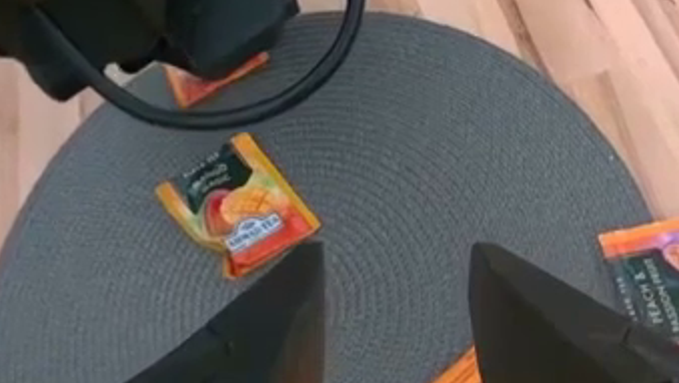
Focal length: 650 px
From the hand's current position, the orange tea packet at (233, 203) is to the left.
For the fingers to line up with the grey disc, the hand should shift 0.044 meters right.
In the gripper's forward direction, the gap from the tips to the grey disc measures 0.237 meters.
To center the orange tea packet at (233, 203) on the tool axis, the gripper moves 0.070 meters left and 0.094 meters down.
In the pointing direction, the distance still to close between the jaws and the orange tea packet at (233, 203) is 0.234 meters.
